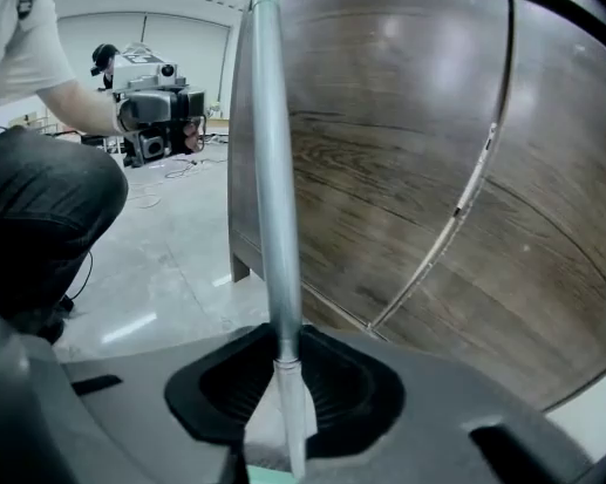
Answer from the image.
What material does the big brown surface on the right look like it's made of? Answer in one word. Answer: Wood
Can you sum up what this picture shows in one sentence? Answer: A wide-angle view from a gripper shows a metal rod in front of the camera, a large brown panelled surface on the right, and a person on the left holding a bulky device.
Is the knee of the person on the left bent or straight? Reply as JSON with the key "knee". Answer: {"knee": "bent"}
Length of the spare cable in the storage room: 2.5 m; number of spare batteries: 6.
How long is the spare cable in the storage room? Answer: The spare cable is 2.5 m long.
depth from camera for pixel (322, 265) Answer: About 11.1 in
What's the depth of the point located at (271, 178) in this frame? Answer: About 3.5 in
